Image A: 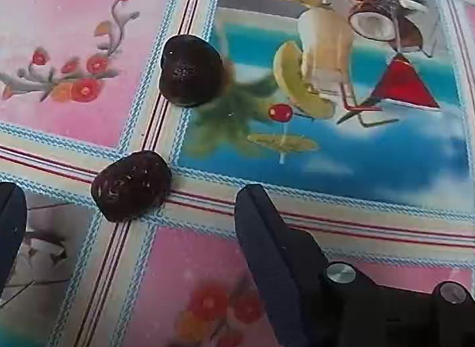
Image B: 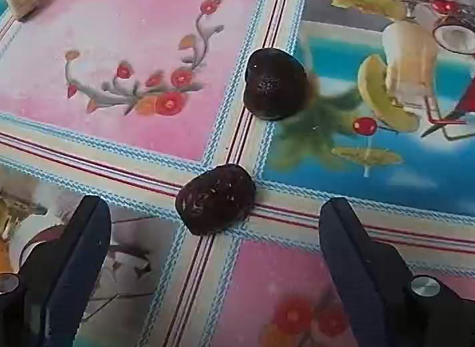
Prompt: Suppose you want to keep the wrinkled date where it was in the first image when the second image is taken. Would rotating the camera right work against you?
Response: no

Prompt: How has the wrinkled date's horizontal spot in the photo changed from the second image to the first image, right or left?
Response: left

